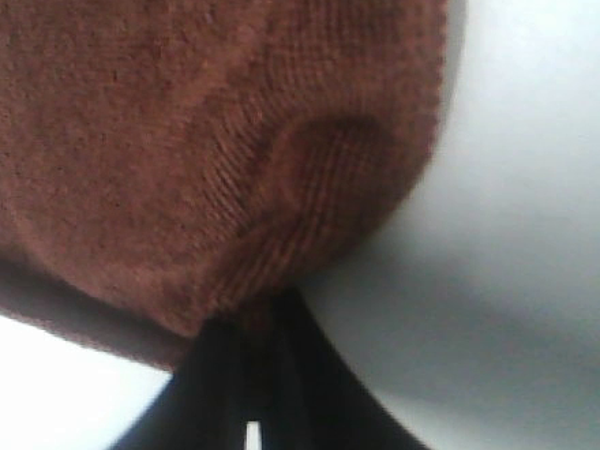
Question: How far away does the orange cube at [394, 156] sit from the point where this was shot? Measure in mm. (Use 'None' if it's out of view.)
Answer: None

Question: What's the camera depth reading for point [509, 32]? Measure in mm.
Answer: 76mm.

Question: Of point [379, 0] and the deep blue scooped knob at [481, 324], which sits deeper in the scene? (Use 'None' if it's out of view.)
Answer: None

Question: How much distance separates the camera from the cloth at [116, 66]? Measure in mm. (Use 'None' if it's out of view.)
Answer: 116mm.

